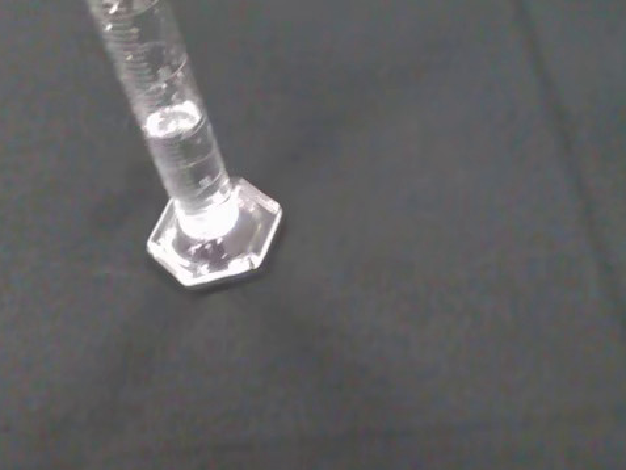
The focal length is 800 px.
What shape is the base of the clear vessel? The base is a hexagon.
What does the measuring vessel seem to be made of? Clear glass or plastic
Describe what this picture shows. A clear graduated cylinder partly filled with colourless liquid stands on a dark grey surface.
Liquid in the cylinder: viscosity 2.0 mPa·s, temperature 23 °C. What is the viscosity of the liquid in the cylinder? 2.0 mPa·s
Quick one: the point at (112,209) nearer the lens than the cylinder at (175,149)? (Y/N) N
